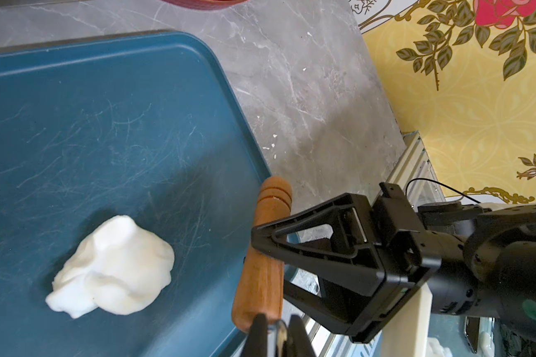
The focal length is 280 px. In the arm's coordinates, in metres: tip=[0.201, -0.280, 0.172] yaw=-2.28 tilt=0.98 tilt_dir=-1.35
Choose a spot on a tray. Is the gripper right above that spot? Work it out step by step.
Tray: at (3, 126)
Going straight down, the gripper lands at: (141, 288)
Gap right in the image ≈ -0.091 m
Gap up in the image ≈ 0.100 m
Image right, in the arm's axes = (cos(yaw), sin(yaw)) = (cos(-2.28), sin(-2.28)) = (-0.651, -0.759)
Image up, in the arm's axes = (-sin(yaw), cos(yaw)) = (0.759, -0.651)
Move = gap right × image right + gap up × image up = -0.091 × (-0.651, -0.759) + 0.100 × (0.759, -0.651) = (0.135, 0.004) m
Target = tip + move = (0.201, -0.280) + (0.135, 0.004) = (0.336, -0.276) m
Length of the move = √(0.135² + 0.004²) = 0.135 m
Lined up (within 0.02 m)? 0.135 ≥ 0.02, so no
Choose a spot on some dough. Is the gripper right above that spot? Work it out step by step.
Dough: at (113, 265)
Going straight down, the gripper lands at: (141, 288)
Gap right in the image ≈ -0.020 m
Gap up in the image ≈ 0.016 m
Image right, in the arm's axes = (cos(yaw), sin(yaw)) = (cos(-2.28), sin(-2.28)) = (-0.651, -0.759)
Image up, in the arm's axes = (-sin(yaw), cos(yaw)) = (0.759, -0.651)
Move = gap right × image right + gap up × image up = -0.020 × (-0.651, -0.759) + 0.016 × (0.759, -0.651) = (0.025, 0.005) m
Target = tip + move = (0.201, -0.280) + (0.025, 0.005) = (0.226, -0.275) m
Length of the move = √(0.025² + 0.005²) = 0.025 m
Lined up (within 0.02 m)? 0.025 ≥ 0.02, so no
